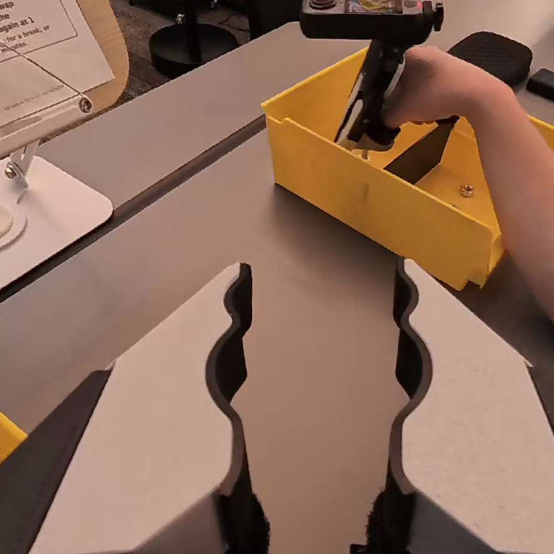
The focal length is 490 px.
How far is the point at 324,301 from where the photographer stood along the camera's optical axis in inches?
19.69

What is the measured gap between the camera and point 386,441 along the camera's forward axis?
15.79 inches

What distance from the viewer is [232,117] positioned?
718 millimetres

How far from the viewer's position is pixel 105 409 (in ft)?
0.285

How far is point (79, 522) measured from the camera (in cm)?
6.8

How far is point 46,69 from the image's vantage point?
0.446 metres

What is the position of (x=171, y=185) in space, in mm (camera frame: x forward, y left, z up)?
(618, 122, 105)

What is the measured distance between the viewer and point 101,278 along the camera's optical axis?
1.693 feet

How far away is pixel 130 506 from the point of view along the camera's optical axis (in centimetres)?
6.9

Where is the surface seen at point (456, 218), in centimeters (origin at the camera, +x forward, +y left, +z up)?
(45.0, -17.0, 5.2)

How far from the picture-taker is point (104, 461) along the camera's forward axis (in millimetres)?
77
